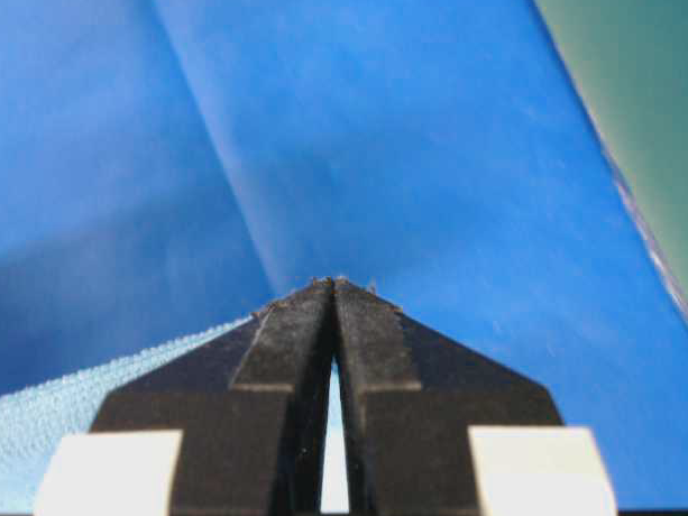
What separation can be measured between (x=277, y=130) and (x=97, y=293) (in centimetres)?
9.1

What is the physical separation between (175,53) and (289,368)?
22.5 centimetres

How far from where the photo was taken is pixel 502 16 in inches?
11.82

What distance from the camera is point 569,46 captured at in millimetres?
299

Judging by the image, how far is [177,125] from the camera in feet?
0.926

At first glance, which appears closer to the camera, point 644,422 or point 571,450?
point 571,450

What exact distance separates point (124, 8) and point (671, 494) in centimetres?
27.6

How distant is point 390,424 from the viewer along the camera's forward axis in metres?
0.079

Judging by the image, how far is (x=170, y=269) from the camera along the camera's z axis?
0.879 ft

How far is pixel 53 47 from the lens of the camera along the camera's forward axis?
0.288 m

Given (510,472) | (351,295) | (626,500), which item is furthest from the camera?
(626,500)

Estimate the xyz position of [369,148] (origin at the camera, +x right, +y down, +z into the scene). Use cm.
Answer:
(1.0, -4.2, 28.3)

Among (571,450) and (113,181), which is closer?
(571,450)

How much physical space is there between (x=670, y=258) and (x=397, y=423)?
232 millimetres

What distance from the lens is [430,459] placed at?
7.4cm

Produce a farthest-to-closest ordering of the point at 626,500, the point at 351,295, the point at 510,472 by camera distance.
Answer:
the point at 626,500 > the point at 351,295 > the point at 510,472

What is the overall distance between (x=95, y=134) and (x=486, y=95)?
0.153 meters

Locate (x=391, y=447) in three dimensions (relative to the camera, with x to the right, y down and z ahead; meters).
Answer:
(0.005, 0.020, 0.076)

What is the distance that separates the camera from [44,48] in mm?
288

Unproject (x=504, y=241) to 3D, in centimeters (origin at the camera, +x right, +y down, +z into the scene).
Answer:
(6.0, -0.6, 27.5)

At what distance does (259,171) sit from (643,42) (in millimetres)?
167

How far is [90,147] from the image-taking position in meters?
0.279

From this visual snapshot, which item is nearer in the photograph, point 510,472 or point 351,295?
point 510,472
